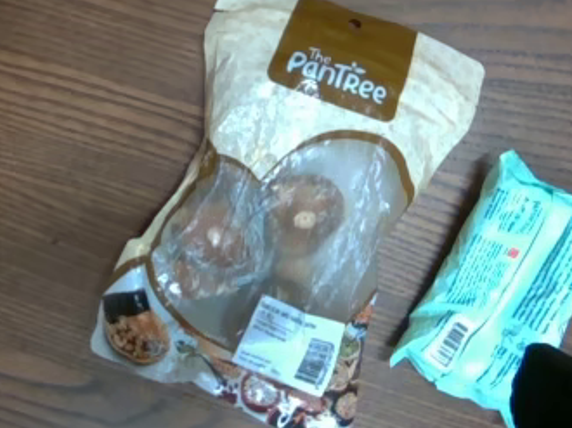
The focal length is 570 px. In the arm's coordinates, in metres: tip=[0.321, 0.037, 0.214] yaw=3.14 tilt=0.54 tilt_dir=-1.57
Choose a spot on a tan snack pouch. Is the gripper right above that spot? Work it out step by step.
Tan snack pouch: at (234, 309)
Spot straight below the gripper: (237, 267)
Error right in the image ≈ -0.001 m
Error up in the image ≈ -0.021 m
Image right, in the arm's axes = (cos(yaw), sin(yaw)) = (cos(3.14), sin(3.14)) = (-1.000, 0.002)
Image up, in the arm's axes = (-sin(yaw), cos(yaw)) = (-0.002, -1.000)
Move = error right × image right + error up × image up = -0.001 × (-1.000, 0.002) + (-0.021) × (-0.002, -1.000) = (0.001, 0.021) m
Goal = tip + move = (0.321, 0.037) + (0.001, 0.021) = (0.322, 0.058) m
Distance to move = √(0.001² + 0.021²) = 0.021 m
Lined up (within 0.02 m)? 0.021 ≥ 0.02, so no
